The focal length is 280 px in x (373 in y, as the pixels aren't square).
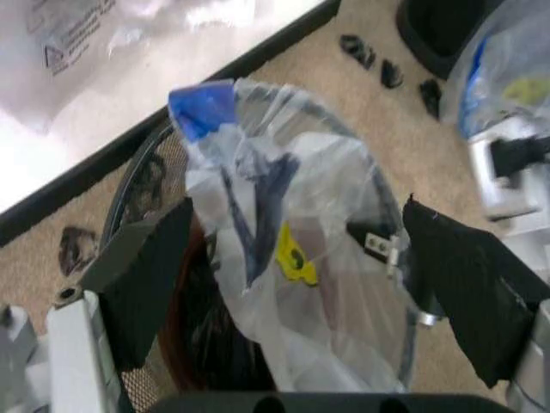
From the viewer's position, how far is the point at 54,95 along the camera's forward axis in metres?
0.309

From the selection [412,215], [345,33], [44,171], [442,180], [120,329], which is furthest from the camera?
[345,33]

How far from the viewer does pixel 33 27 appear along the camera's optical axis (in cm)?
26.4

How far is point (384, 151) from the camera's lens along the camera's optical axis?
0.627 metres

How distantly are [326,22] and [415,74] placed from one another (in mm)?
246

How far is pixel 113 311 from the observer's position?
0.247 feet

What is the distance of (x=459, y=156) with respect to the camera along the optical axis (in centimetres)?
64.2

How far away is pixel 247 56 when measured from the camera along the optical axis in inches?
23.26

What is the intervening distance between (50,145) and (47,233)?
0.419ft

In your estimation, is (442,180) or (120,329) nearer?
(120,329)

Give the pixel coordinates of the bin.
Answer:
(137,184)

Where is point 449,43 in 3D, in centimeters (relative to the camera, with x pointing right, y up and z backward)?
(40.3, 28.4, -64.5)

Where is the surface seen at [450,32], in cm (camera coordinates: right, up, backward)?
(40.0, 29.8, -63.3)

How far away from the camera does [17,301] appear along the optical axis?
43.1 centimetres

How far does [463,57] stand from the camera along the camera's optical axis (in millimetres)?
596

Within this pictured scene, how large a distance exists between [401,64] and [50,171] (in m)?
0.769

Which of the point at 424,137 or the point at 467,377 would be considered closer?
the point at 467,377

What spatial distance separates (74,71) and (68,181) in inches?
8.12
